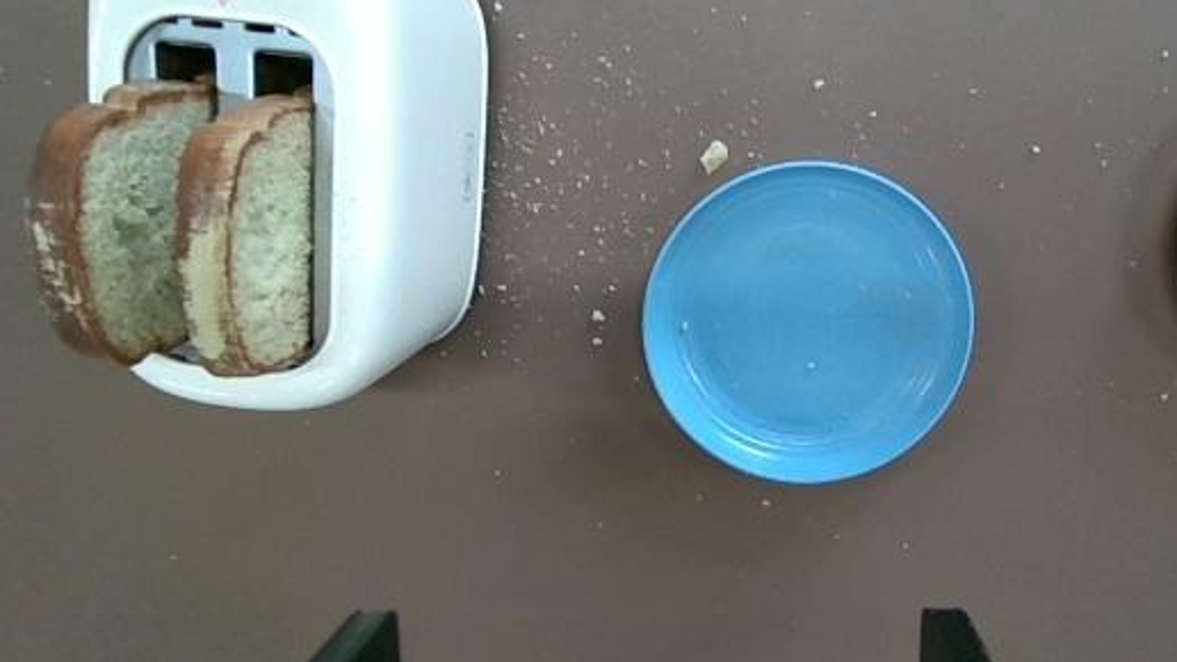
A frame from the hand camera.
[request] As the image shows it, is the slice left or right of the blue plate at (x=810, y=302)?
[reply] left
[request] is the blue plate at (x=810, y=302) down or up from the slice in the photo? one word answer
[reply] down
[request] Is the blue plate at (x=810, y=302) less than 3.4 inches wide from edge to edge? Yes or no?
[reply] no
